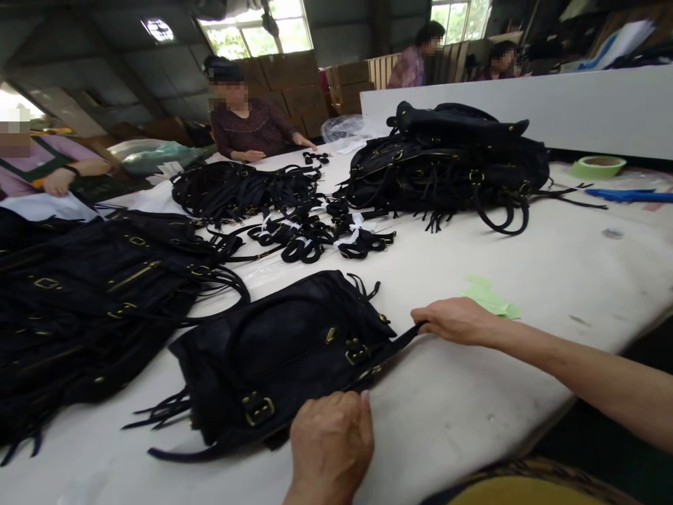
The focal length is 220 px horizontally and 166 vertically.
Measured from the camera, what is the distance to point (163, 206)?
0.94 meters

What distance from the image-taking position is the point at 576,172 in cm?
68.3

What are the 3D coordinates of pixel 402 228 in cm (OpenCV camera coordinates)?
(19.1, -9.2, 62.4)

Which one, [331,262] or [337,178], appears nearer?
[331,262]

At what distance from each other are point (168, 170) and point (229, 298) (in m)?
2.13

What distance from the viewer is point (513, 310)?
1.233 feet

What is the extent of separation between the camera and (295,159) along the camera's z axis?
1.32 m

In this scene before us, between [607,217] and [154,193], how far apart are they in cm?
166.3

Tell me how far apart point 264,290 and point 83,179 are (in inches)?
57.36

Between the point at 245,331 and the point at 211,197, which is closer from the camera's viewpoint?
the point at 245,331

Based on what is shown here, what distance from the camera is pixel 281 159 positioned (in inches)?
54.72

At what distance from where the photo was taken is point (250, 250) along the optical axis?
661 mm

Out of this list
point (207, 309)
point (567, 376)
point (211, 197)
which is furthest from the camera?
point (211, 197)

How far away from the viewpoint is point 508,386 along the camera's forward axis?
0.29m

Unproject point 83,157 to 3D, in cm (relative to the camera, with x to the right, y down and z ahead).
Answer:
(-111.0, -55.0, 101.7)

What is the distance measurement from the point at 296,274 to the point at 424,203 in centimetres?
43.9

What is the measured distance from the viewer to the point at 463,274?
458 mm

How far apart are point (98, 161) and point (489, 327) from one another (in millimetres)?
1693

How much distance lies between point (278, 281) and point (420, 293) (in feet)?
1.10

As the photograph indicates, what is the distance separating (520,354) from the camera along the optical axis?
0.25 m

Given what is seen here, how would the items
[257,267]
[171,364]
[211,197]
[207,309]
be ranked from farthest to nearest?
[211,197]
[257,267]
[207,309]
[171,364]

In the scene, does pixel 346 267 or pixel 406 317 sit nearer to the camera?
pixel 406 317

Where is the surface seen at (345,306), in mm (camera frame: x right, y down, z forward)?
(17, 121, 371)
